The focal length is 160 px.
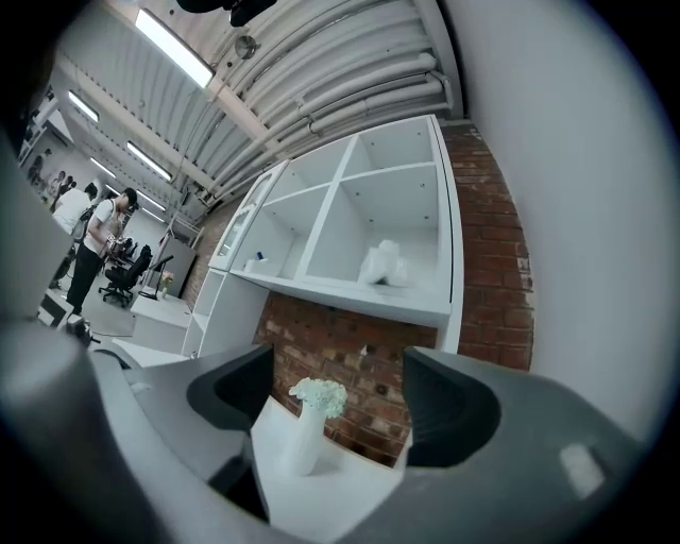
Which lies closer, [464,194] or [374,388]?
[374,388]

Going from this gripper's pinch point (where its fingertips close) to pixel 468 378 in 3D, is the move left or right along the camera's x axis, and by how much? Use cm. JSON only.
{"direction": "right", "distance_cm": 5.0}

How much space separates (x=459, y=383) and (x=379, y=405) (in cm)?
54.3

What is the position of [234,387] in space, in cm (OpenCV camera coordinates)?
(-4.4, 4.9, 5.2)

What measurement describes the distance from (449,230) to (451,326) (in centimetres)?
14.9

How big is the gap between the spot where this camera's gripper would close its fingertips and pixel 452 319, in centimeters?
17.4

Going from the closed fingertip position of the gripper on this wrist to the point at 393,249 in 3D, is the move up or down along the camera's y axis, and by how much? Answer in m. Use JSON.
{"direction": "up", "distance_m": 0.086}

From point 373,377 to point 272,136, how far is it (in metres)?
1.857

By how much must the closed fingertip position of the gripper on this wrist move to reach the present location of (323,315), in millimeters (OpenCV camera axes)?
(-52, 129, 530)

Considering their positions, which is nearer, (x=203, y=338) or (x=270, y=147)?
(x=203, y=338)

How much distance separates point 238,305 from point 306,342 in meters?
0.318

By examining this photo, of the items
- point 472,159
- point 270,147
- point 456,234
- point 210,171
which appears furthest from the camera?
point 210,171

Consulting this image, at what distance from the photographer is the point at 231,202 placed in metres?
2.321

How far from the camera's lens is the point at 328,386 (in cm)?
34.8

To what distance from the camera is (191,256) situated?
200.4 cm

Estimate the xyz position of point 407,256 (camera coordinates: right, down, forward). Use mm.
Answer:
(222, -44, 489)

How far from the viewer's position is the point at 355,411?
43.1 cm

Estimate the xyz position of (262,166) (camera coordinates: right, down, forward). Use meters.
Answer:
(-0.877, -1.217, 1.588)

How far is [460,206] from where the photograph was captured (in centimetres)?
52.6

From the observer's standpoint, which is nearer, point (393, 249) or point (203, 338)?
point (393, 249)

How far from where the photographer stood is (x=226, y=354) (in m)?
0.062

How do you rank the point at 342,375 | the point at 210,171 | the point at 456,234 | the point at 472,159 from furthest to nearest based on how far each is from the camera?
1. the point at 210,171
2. the point at 472,159
3. the point at 342,375
4. the point at 456,234

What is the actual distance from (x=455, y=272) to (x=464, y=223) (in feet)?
1.523

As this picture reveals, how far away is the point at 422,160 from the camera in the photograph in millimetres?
522

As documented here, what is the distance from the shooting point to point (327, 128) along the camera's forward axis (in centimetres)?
101.5

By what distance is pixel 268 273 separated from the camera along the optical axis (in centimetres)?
61.2

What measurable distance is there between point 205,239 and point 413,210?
10.136 feet
